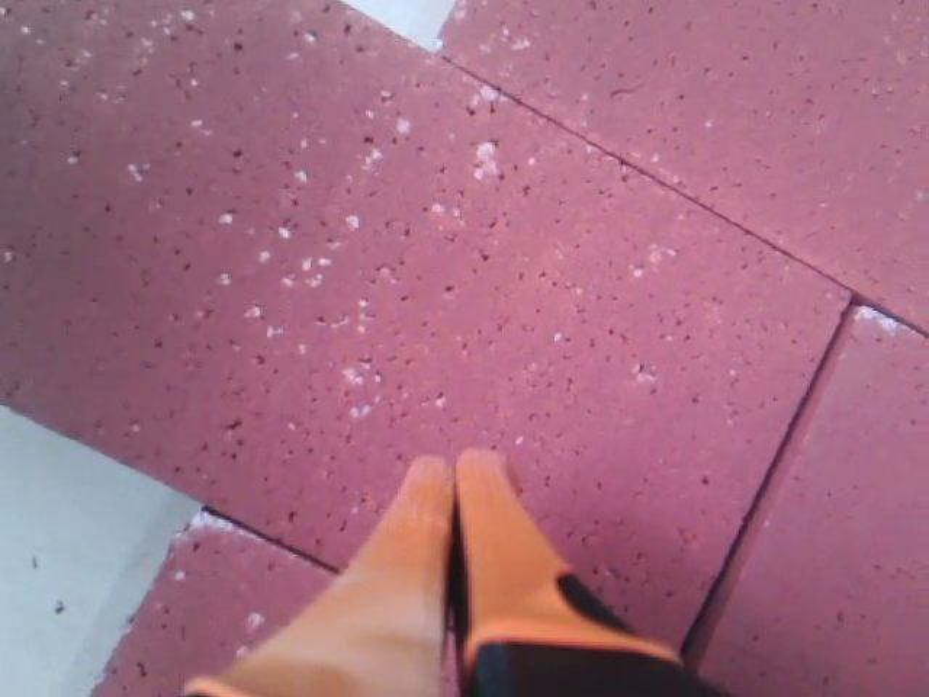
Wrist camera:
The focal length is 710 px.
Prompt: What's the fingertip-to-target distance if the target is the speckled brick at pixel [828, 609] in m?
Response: Approx. 0.116m

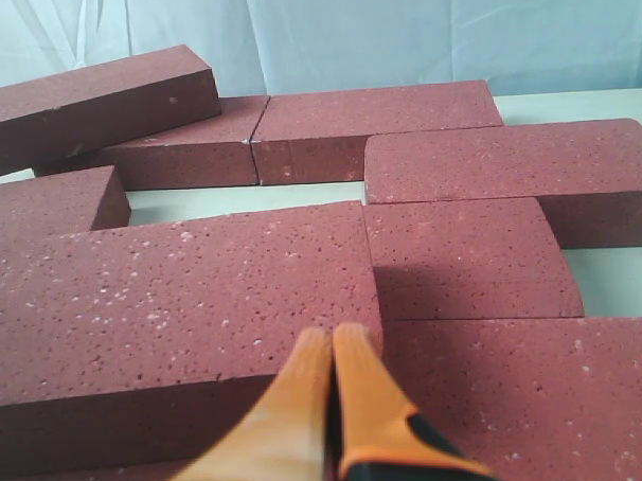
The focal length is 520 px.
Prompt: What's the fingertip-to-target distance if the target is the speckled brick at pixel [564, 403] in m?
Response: Approx. 0.169m

